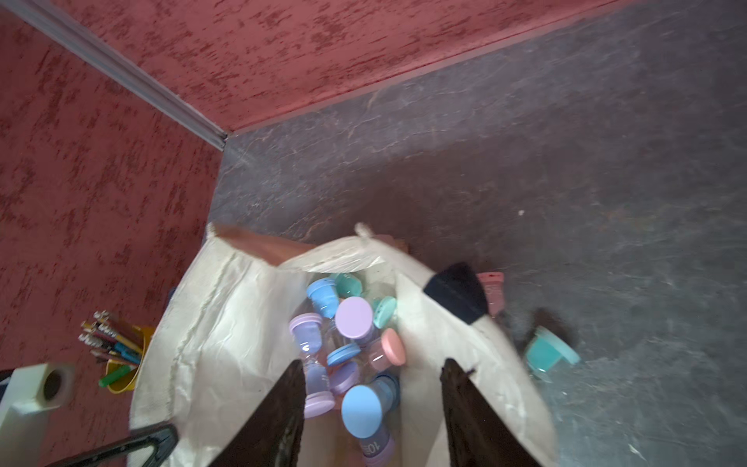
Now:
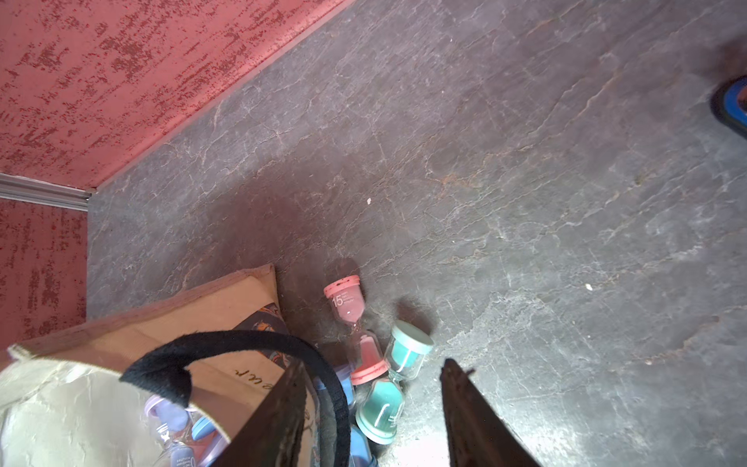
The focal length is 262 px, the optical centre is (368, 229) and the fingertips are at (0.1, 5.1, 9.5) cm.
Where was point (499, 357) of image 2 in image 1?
[644, 394]
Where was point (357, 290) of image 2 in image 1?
[503, 287]
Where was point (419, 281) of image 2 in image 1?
[564, 298]
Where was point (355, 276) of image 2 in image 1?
[502, 274]
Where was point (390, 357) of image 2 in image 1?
[526, 357]
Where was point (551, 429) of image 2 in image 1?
out of view
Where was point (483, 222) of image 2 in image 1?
[649, 264]
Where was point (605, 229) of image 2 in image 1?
out of view
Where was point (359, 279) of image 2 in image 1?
[502, 278]
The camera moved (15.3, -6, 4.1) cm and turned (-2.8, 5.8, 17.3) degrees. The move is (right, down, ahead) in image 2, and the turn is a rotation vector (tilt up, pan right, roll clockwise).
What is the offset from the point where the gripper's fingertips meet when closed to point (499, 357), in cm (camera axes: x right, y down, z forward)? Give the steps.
Same point in image 1: (644, 394)
Lens distortion: small
Without the rotation = (644, 394) rotated by (2.8, -5.8, -17.3) degrees = (618, 288)
Disparity in x = 618 - 499 = 119 px
Pixels from centre = 618 - 368 = 250 px
Depth = (focal length * move right - pixels from centre * move ahead) / disparity = (262 * 15.3 - 250 * 4.1) / 119 = (4008.6 - 1025) / 119 = 2983.6 / 119 = 25.1 cm
Right of the camera ≈ 12.5 cm
Down from the camera ≈ 11.5 cm
Offset = (right, down, depth) - fingertips = (12.5, 11.5, 25.1) - (0.1, 5.1, 9.5) = (12.4, 6.4, 15.6) cm
Between the fingers? no
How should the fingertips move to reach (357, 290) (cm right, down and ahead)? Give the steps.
Same point in image 1: (503, 287)
Lens distortion: small
Without the rotation = (503, 287) rotated by (2.8, -5.8, -17.3) degrees = (479, 235)
Disparity in x = 479 - 357 = 122 px
Pixels from centre = 479 - 368 = 111 px
Depth = (focal length * move right - pixels from centre * move ahead) / disparity = (262 * 15.3 - 111 * 4.1) / 122 = (4008.6 - 455.1) / 122 = 3553.5 / 122 = 29.1 cm
Right of the camera ≈ -1.3 cm
Down from the camera ≈ 6.3 cm
Offset = (right, down, depth) - fingertips = (-1.3, 6.3, 29.1) - (0.1, 5.1, 9.5) = (-1.4, 1.2, 19.6) cm
Between the fingers? no
